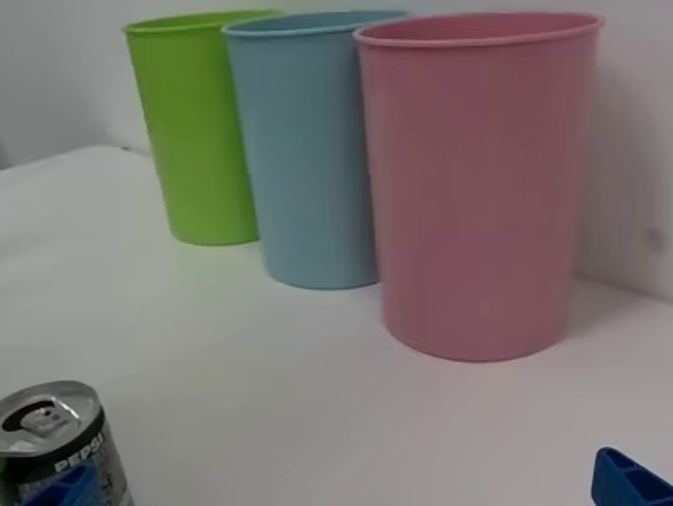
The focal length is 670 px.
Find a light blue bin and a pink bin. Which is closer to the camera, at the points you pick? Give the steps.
Light blue bin: at (298, 97), depth ≈ 52.1 cm
Pink bin: at (477, 156), depth ≈ 41.3 cm
Depths: 41.3 < 52.1
Closer to the camera: pink bin
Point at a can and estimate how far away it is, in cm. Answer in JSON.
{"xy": [24, 442], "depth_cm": 27.6}
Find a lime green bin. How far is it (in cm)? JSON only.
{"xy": [181, 77], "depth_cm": 63.0}
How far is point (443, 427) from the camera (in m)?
0.421
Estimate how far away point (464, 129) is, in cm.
40.6
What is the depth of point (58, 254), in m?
0.727
